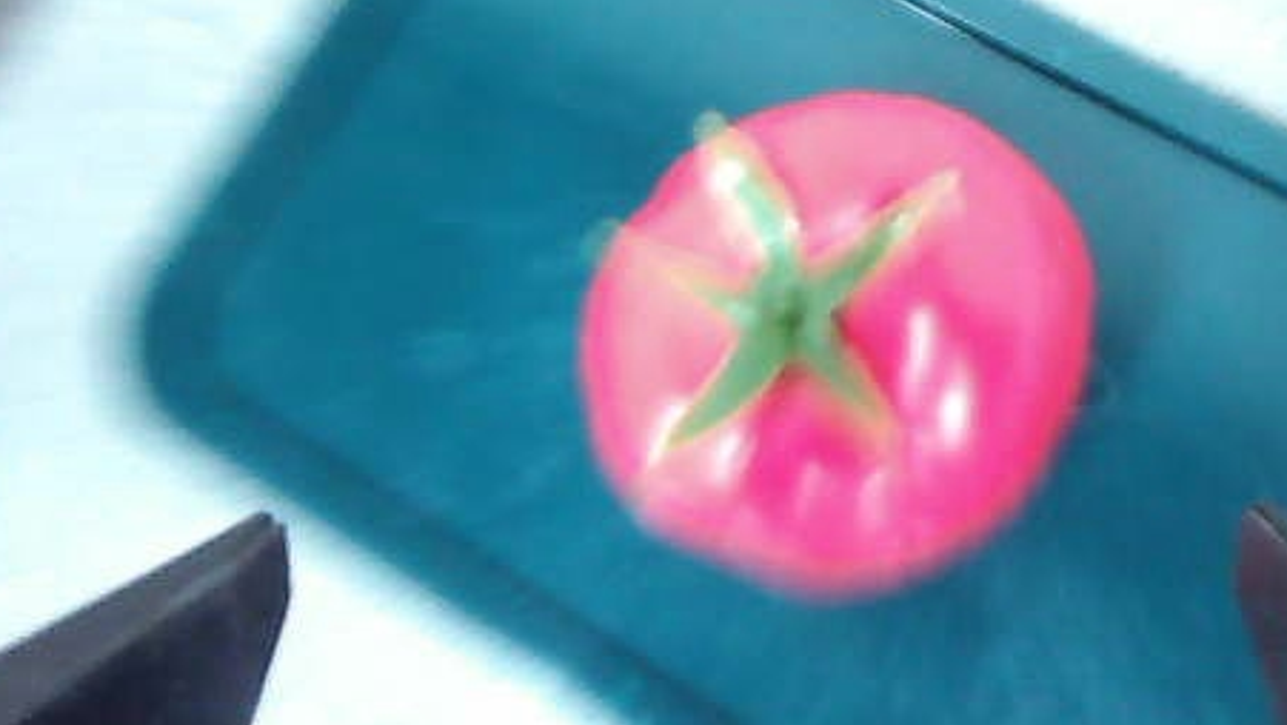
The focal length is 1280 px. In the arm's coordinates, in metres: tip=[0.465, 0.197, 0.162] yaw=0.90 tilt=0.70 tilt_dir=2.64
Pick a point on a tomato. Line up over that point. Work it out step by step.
Tomato: pixel (837, 318)
Spot straight below the gripper: (831, 588)
Offset right in the picture ≈ 0.003 m
Offset up in the picture ≈ 0.036 m
Picture right, in the arm's axes = (cos(yaw), sin(yaw)) = (cos(0.90), sin(0.90)) = (0.622, 0.783)
Picture up, in the arm's axes = (-sin(yaw), cos(yaw)) = (-0.783, 0.622)
Move = offset right · picture right + offset up · picture up = 0.003 · (0.622, 0.783) + 0.036 · (-0.783, 0.622) = (-0.026, 0.025) m
New position = tip + move = (0.465, 0.197) + (-0.026, 0.025) = (0.439, 0.222) m
Distance to move = √((-0.026)² + 0.025²) = 0.036 m
Already lined up (within 0.02 m)? 0.036 ≥ 0.02, so no
